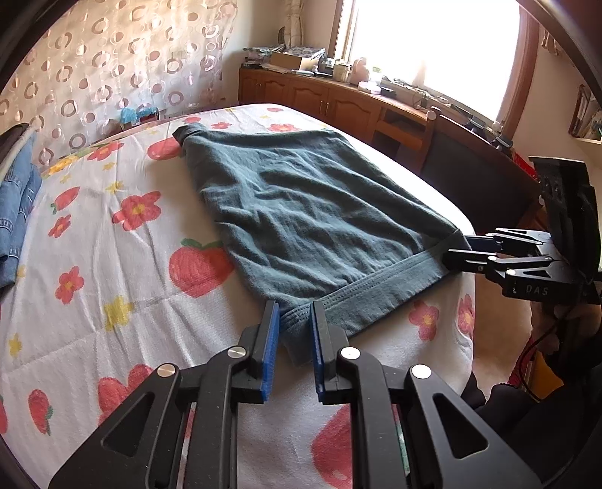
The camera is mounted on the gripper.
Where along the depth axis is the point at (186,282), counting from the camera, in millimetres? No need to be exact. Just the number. 146
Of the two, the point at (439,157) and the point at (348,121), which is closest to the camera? point at (439,157)
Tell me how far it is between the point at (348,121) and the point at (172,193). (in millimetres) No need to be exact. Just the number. 1393
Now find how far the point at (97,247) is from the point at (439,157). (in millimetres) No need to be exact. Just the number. 846
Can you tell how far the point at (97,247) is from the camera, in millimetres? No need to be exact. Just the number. 148
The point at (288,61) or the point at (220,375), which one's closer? point at (220,375)
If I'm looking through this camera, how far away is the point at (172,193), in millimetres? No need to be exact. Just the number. 203
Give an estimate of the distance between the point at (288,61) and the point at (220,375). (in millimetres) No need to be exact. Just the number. 2025
